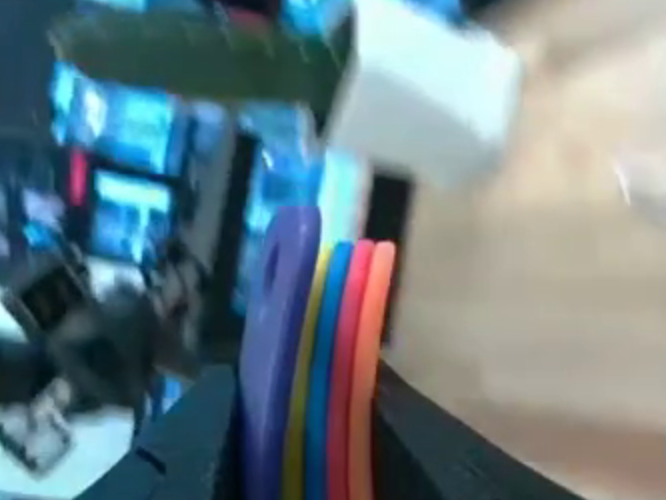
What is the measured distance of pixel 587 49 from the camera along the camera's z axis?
472mm

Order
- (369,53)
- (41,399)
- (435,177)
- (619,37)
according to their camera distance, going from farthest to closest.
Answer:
(435,177) > (369,53) > (619,37) > (41,399)

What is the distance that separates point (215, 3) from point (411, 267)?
70.66 inches

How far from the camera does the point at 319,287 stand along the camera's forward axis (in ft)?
0.30

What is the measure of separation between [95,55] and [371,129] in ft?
0.70

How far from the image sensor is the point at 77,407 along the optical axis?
1.273 ft

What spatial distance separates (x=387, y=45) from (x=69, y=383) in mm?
329

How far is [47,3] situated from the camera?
3130 millimetres

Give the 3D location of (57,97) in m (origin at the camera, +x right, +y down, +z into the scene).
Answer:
(-1.360, -0.759, 3.057)

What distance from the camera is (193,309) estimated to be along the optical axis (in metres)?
0.47

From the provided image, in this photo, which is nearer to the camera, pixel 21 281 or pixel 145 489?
pixel 145 489

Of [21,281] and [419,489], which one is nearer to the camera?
[419,489]

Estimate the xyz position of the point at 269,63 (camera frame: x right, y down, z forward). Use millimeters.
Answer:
(-51, -142, 499)

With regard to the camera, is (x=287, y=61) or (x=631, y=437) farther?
(x=287, y=61)

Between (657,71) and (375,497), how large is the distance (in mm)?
393

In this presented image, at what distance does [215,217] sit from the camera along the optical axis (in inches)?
42.37

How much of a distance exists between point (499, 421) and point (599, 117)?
0.21 metres

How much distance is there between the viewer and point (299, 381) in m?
0.09

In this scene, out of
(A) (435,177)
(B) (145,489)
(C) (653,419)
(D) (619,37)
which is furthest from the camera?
(A) (435,177)

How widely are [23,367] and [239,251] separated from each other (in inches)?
24.80

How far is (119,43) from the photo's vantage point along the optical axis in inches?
18.09

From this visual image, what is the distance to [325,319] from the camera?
0.09 metres

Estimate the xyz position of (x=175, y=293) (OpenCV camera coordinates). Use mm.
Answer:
(-116, 31, 461)
